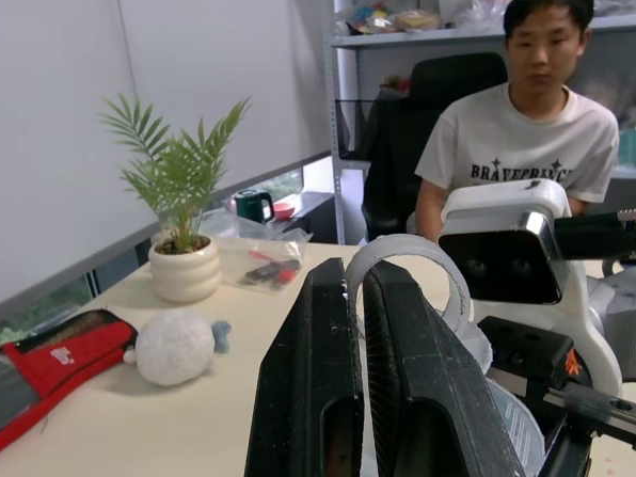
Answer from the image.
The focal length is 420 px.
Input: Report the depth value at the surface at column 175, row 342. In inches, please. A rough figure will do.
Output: The camera is 16 inches from the surface at column 175, row 342.
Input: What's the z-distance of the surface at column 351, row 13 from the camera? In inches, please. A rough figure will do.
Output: Roughly 59 inches from the viewpoint.
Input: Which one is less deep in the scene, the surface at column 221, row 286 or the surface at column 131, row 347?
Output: The surface at column 131, row 347, it seems.
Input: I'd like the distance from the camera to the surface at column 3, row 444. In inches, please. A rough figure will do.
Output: It's 14 inches away.
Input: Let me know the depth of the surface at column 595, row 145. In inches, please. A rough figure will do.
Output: 40 inches, roughly.
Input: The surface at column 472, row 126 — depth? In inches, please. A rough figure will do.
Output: The surface at column 472, row 126 sits about 42 inches away.
